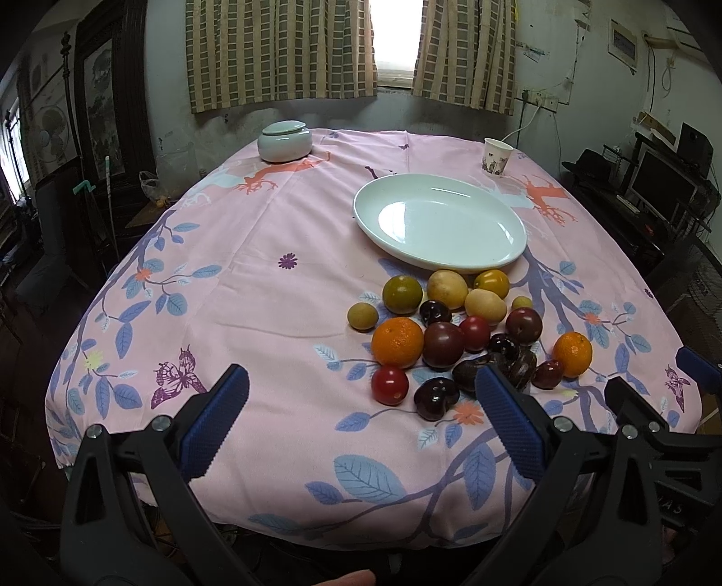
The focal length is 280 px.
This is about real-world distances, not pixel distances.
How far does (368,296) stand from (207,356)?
0.178m

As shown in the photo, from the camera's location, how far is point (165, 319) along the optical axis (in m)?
0.259

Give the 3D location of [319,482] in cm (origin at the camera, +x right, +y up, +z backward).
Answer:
(-2.8, -13.3, -15.3)

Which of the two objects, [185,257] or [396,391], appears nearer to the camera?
[396,391]

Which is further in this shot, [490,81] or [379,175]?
[490,81]

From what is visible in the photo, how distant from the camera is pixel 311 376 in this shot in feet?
0.744

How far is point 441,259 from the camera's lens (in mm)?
338

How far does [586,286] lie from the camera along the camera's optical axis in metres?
0.312

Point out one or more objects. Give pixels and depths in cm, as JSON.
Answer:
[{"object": "empty white oval plate", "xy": [440, 221], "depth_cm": 40.4}, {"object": "paper cup", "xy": [496, 155], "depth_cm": 52.9}, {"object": "lidded pale ceramic jar", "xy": [284, 142], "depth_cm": 56.5}]

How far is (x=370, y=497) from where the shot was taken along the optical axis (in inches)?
5.64

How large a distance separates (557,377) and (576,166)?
4.545 feet

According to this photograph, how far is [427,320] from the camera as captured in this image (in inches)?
10.13

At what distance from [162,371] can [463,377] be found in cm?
28.0

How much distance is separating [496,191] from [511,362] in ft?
1.405

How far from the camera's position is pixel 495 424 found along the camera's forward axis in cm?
8.7

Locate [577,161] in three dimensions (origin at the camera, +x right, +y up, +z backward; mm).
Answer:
(1097, 633, -984)

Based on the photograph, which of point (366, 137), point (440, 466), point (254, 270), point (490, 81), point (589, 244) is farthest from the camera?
point (490, 81)

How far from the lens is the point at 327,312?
281 mm
